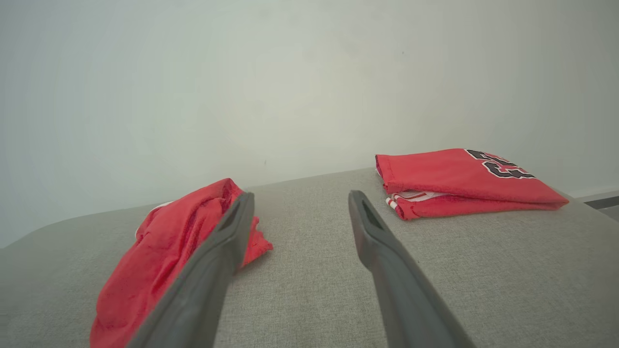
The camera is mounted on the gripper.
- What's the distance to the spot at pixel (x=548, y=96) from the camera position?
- 56.1 cm
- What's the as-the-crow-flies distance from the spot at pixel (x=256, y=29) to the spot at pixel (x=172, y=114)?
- 28.9 cm
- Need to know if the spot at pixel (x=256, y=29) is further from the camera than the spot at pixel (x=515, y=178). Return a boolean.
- true
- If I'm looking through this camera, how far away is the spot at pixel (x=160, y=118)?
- 59.4 cm
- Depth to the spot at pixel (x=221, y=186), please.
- 32.8 cm
